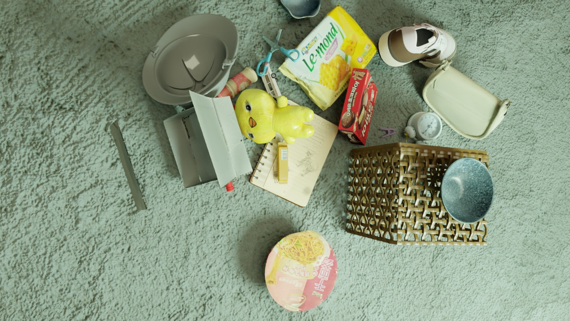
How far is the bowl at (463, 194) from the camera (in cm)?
86.4
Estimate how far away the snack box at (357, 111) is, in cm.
101.0
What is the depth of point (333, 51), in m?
0.99
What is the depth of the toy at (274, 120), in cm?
92.1
